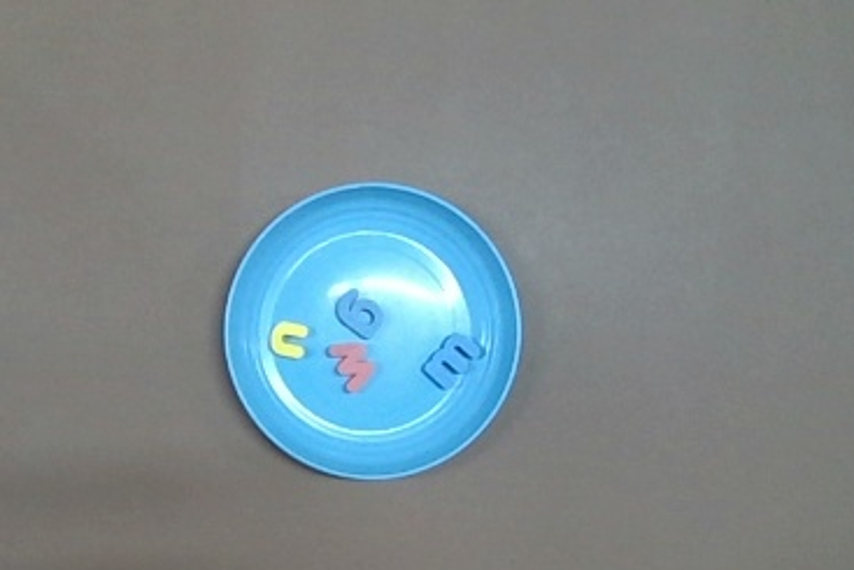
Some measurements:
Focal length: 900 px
the blue plate at column 361, row 240 camera distance (inches): 24.3
the blue plate at column 361, row 240 physical width (inches): 7.9
